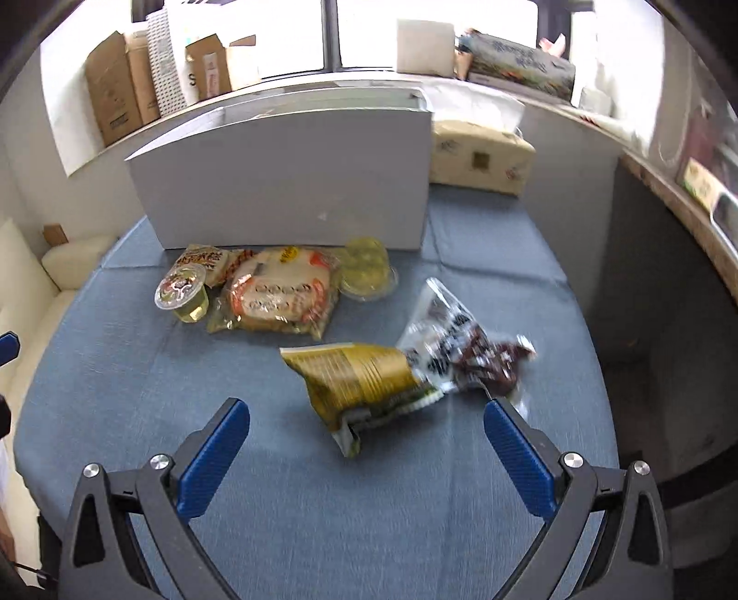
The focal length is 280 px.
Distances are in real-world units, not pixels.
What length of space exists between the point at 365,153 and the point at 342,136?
0.02 metres

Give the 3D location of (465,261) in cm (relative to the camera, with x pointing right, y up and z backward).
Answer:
(8.7, 5.0, -22.8)

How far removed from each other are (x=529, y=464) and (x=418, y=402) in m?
0.08

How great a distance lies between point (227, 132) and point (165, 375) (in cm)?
18.6

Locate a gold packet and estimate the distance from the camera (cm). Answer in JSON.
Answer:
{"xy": [360, 383], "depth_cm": 12.7}

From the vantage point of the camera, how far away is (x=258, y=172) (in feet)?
0.62

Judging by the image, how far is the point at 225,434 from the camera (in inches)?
3.36

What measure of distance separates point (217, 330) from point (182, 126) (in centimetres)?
27.9

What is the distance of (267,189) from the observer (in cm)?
20.1

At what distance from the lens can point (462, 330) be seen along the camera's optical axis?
0.16 metres

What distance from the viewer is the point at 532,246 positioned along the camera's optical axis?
24.5 centimetres

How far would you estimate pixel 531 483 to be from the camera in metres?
0.06

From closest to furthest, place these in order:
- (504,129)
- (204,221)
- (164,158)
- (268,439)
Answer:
(268,439) < (164,158) < (204,221) < (504,129)

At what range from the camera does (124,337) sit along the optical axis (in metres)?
0.19

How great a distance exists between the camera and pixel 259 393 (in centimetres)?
16.0

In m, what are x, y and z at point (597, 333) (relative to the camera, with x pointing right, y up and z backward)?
(0.739, -0.042, -0.671)

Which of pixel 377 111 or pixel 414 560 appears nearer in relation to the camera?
pixel 414 560

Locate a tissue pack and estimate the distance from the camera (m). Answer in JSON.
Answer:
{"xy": [479, 156], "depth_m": 0.280}

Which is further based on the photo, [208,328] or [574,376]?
[208,328]
